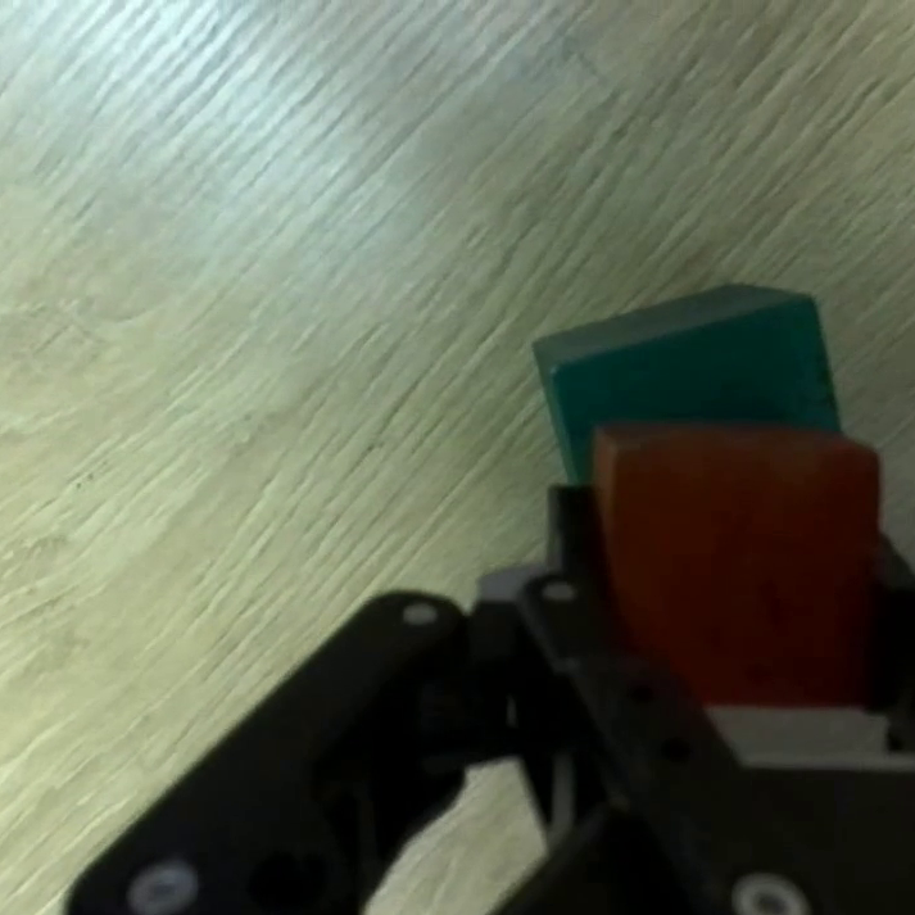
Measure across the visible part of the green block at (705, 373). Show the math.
True size ≈ 5.1 cm
Opposite edges: (549, 406), (826, 349)
Apparent size = √((826 - 549)² + (406 - 349)²) = 283 px
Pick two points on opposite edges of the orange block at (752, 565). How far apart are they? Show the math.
True size ≈ 3.9 cm
Opposite edges: (608, 565), (874, 565)
Apparent size = 874 - 608 = 266 px
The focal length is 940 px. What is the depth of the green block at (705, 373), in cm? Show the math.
Distance from the camera = focal length · true size / apparent size = 940 · 5.1 / 283 = 16.9 cm
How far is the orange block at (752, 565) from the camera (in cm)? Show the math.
Distance from the camera = focal length · true size / apparent size = 940 · 3.9 / 266 = 13.8 cm
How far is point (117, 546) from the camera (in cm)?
22.9
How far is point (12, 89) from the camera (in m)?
0.20
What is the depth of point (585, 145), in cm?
21.2
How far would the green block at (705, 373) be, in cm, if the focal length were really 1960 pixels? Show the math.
Distance from the camera = focal length · true size / apparent size = 1960 · 5.1 / 283 = 35.3 cm
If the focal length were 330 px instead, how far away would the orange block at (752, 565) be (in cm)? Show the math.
Distance from the camera = focal length · true size / apparent size = 330 · 3.9 / 266 = 4.8 cm
